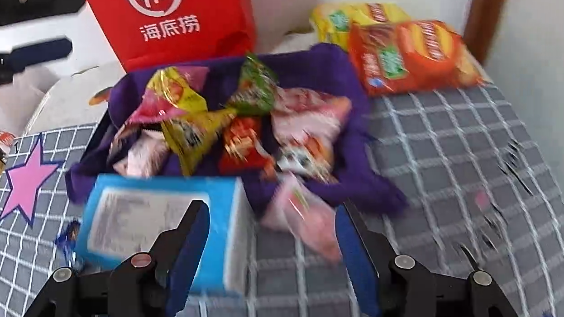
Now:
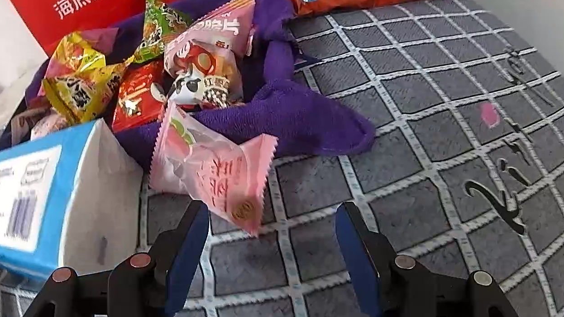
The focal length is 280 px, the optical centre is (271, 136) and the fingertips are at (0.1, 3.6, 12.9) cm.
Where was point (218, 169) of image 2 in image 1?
[322, 224]
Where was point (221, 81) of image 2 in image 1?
[324, 164]
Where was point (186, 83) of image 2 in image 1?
[298, 159]
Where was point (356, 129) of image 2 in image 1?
[396, 200]
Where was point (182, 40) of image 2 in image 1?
[296, 125]
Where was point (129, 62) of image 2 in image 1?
[231, 113]
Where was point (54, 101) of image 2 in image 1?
[168, 138]
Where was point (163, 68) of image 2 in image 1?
[269, 132]
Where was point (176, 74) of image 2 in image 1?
[285, 144]
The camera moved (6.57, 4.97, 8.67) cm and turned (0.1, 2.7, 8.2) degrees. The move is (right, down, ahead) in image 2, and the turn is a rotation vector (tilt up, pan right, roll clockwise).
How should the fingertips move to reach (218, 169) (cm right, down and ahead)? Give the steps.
Match in image 1: (322, 224)
Lens distortion: small
Without the rotation = (322, 224) rotated by (-0.1, -2.7, -8.2) degrees = (320, 217)
Shift in x = 320 - 218 = 102 px
Pixels from centre = 320 - 271 = 49 px
Depth = (focal length * move right - pixels from centre * move ahead) / shift = (280 * 6.57 - 49 * 8.67) / 102 = (1839.6 - 424.83) / 102 = 1414.77 / 102 = 13.9 cm
Right of the camera = (x - centre x) * depth / focal length = (218 - 271) * 13.9 / 280 = -2.6 cm
Down from the camera = (y - centre y) * depth / focal length = (169 - 136) * 13.9 / 280 = 1.6 cm
Offset = (right, down, depth) - fingertips = (-2.6, 1.6, 13.9) - (0.1, 3.6, 12.9) = (-2.7, -2.0, 1.0) cm
Between the fingers? maybe
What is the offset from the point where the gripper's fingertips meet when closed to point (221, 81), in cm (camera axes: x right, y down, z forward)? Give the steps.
Match in image 1: (324, 164)
Lens distortion: small
Without the rotation = (324, 164) rotated by (-0.1, -2.7, -8.2) degrees = (314, 157)
Shift in x = 314 - 221 = 93 px
Pixels from centre = 314 - 271 = 43 px
Depth = (focal length * move right - pixels from centre * move ahead) / shift = (280 * 6.57 - 43 * 8.67) / 93 = (1839.6 - 372.81) / 93 = 1466.79 / 93 = 15.8 cm
Right of the camera = (x - centre x) * depth / focal length = (221 - 271) * 15.8 / 280 = -2.8 cm
Down from the camera = (y - centre y) * depth / focal length = (81 - 136) * 15.8 / 280 = -3.1 cm
Offset = (right, down, depth) - fingertips = (-2.8, -3.1, 15.8) - (0.1, 3.6, 12.9) = (-2.9, -6.7, 2.9) cm
Between the fingers? no
